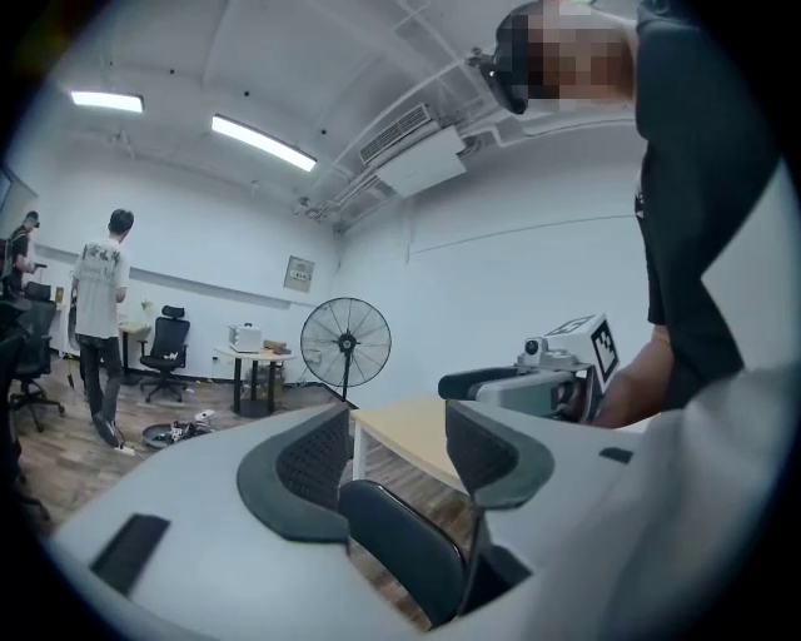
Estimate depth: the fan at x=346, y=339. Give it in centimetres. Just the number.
164.5
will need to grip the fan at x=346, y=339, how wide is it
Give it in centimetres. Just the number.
79.7
